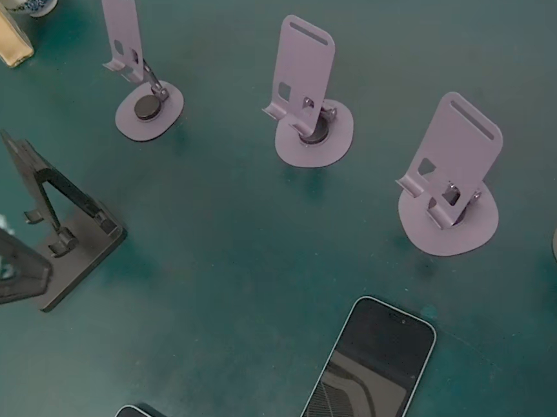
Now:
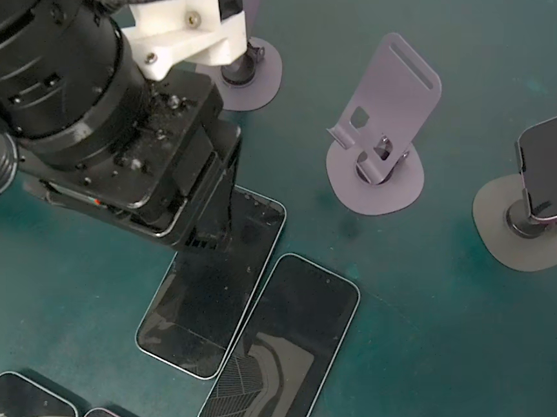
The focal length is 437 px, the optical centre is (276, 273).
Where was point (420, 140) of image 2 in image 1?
[491, 180]
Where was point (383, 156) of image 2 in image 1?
[452, 201]
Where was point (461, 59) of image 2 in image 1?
[534, 95]
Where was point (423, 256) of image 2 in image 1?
[501, 295]
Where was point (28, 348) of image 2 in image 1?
[143, 385]
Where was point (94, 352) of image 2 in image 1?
[195, 389]
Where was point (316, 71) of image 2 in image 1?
[386, 124]
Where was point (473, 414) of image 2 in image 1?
out of view
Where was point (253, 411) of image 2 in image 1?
out of view
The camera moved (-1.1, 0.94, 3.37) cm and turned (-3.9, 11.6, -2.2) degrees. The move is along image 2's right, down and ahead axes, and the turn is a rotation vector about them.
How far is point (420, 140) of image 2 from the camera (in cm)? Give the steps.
Match in image 1: (491, 180)
Lens distortion: small, but non-square pixels can throw off triangulation
Depth by eye ≈ 39.6 cm
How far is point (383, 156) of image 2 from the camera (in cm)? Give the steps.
Match in image 1: (452, 201)
Lens distortion: small, but non-square pixels can throw off triangulation
Depth by eye ≈ 32.7 cm
